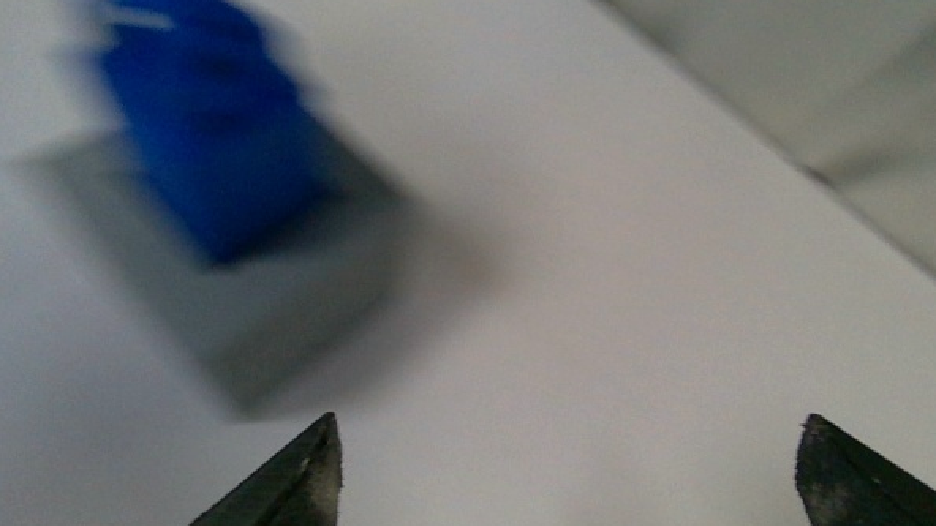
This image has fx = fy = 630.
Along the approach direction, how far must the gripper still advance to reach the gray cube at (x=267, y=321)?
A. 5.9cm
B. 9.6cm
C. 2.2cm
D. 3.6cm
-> B.
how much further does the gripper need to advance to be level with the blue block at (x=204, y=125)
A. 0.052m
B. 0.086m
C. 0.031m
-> B.
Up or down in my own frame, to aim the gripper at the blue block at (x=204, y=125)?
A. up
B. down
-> A.
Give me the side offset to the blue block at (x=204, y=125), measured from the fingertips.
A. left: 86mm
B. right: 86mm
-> A.
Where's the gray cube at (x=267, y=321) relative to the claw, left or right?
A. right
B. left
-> B.
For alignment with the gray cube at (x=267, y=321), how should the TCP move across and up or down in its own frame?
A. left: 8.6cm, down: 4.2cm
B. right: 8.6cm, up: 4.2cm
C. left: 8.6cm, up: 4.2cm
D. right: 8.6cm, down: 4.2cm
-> A.
